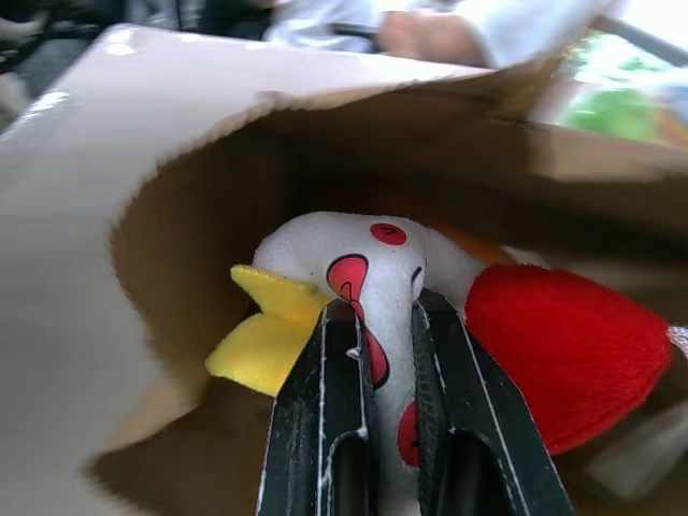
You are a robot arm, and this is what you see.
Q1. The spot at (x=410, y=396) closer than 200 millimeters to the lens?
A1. yep

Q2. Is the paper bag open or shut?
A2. Open

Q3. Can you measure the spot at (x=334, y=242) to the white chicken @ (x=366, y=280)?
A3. approx. 17 millimeters

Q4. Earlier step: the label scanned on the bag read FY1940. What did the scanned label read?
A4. The scanned label read FY1940.

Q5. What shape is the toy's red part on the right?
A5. Rounded and puffy

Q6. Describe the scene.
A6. A black gripper is closed around a white plush toy with red patches, a yellow part and a larger red part. The toy is at the opening of a brown paper bag, which rests on a pale surface. The background is blurry, with part of a person visible at the top.

